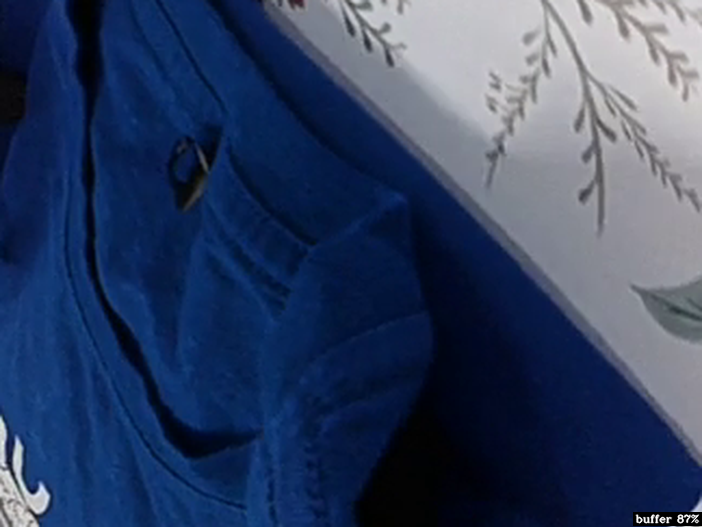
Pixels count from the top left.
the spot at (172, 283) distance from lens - 17.8 centimeters.
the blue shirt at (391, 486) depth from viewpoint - 12.6 centimeters.
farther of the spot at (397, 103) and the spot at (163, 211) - The spot at (163, 211).
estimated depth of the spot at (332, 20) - 14.6 centimeters.
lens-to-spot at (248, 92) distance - 15.0 centimeters.
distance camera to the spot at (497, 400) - 12.4 centimeters.
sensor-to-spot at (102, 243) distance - 19.5 centimeters.
